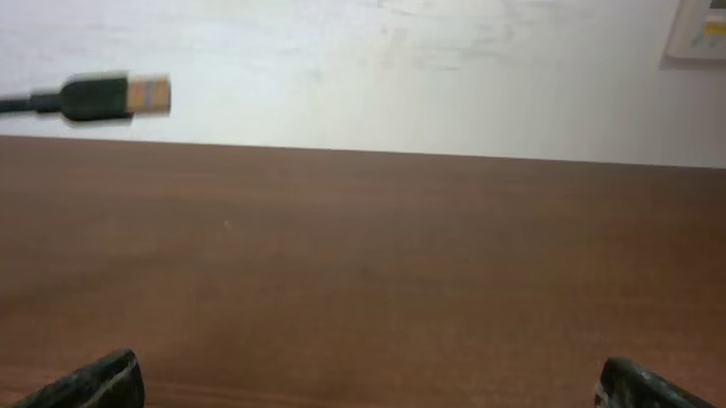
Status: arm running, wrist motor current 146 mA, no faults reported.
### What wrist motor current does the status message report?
146 mA

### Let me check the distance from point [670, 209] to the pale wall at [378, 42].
~38.4cm

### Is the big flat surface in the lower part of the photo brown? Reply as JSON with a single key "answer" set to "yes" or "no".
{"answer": "yes"}

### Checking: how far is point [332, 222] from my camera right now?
I'd estimate 46.9cm.

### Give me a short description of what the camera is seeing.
A plain brown surface fills most of the view, with a pale, slightly marked wall behind it. A dark cable with a connector on its end reaches in from the left, and part of a whitish fitting shows in the top right corner. Two dark gripper fingertips poke in at the bottom corners.

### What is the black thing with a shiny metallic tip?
It is a cable plug that looks like a USB connector.

